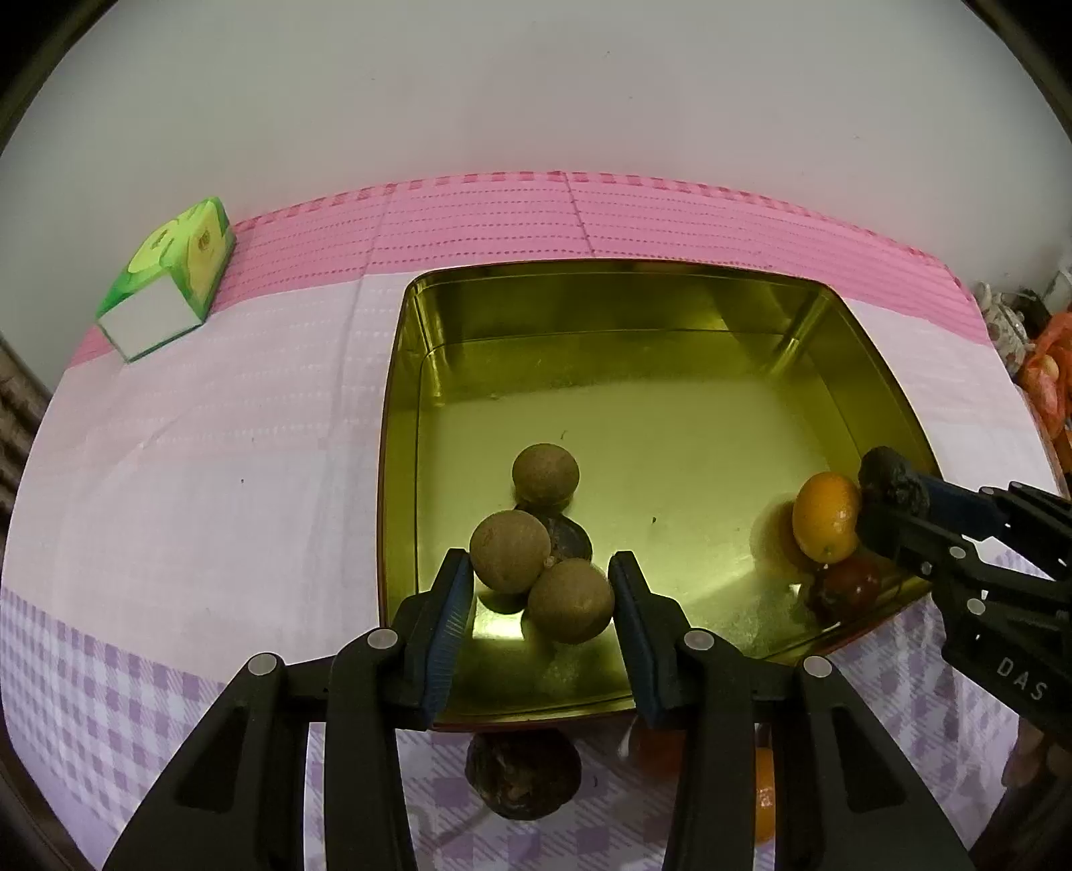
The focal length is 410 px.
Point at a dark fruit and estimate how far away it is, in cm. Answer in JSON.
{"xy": [526, 772], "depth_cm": 9.8}
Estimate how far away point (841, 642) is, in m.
0.10
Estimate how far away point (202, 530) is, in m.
0.15
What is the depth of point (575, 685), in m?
0.13
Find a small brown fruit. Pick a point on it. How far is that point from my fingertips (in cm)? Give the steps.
Where the fingertips would meet: at (536, 561), depth ≈ 13.1 cm
Small brown fruit: at (511, 543), depth ≈ 10.9 cm
Ahead = object depth - fingertip depth = 10.9 - 13.1 = -2.2 cm
Right of the fingertips ≈ -0.7 cm
Down from the fingertips ≈ -1.1 cm
Straight-line distance = √(ahead² + right² + down²) = √((-2.2)² + (-0.7)² + (-1.1)²) = 2.6 cm
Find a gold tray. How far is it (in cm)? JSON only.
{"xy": [697, 391], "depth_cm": 20.1}
